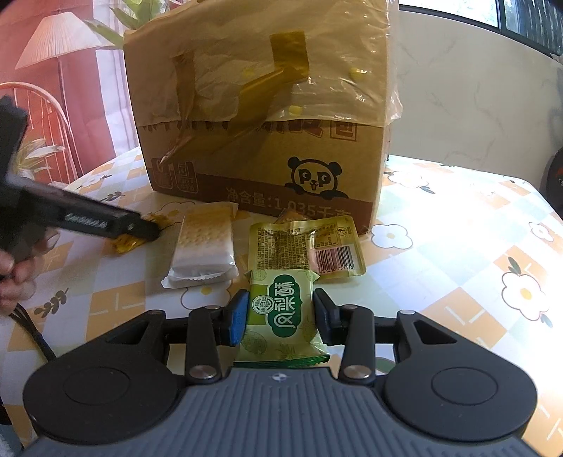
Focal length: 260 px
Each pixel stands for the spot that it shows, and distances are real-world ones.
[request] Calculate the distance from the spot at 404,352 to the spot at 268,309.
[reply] 7.1 centimeters.
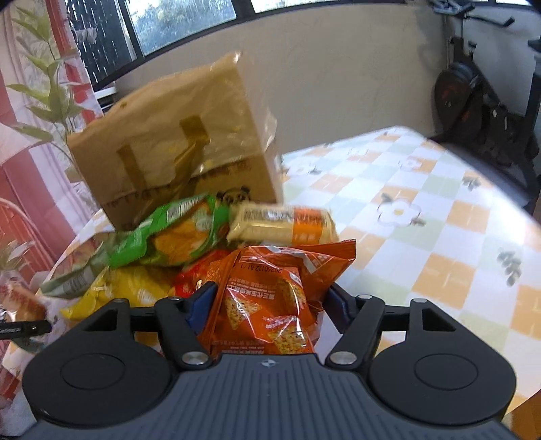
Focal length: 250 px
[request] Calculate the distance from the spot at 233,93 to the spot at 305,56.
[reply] 134.8 centimeters.
